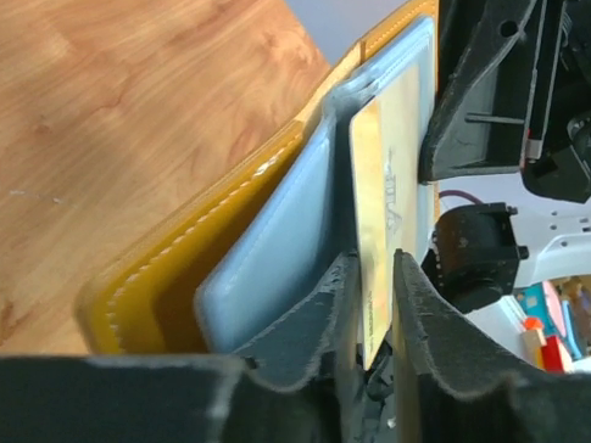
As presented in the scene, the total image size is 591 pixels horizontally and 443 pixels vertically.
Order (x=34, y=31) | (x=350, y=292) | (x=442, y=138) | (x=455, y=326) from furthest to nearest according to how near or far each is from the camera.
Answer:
(x=34, y=31) > (x=442, y=138) > (x=350, y=292) > (x=455, y=326)

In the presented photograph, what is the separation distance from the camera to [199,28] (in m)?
0.476

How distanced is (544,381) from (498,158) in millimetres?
217

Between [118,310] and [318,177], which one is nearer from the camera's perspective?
[118,310]

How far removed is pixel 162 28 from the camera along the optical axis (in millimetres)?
437

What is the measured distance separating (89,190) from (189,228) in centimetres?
25.0

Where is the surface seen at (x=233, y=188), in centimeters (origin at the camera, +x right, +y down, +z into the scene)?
(-1.2, -0.7, 10.6)

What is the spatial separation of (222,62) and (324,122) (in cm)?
39.0

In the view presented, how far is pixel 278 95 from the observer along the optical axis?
1.767 ft

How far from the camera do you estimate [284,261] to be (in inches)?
4.29

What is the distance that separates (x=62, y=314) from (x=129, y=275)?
0.217m

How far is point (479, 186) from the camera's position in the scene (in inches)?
30.80

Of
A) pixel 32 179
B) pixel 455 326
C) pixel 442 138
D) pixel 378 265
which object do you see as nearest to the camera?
pixel 455 326

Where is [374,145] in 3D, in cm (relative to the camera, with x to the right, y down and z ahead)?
(2.0, -1.9, 13.2)

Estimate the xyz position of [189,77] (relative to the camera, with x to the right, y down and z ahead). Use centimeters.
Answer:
(-8.4, -11.7, 43.9)

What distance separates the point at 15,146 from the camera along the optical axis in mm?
302

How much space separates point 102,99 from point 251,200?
287 mm

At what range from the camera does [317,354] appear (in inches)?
3.13

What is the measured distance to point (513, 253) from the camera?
44.0 centimetres

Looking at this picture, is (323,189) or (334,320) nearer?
(334,320)

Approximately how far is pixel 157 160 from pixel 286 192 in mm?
288

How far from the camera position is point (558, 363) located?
807 mm

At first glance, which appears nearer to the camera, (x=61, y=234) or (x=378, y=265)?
(x=378, y=265)
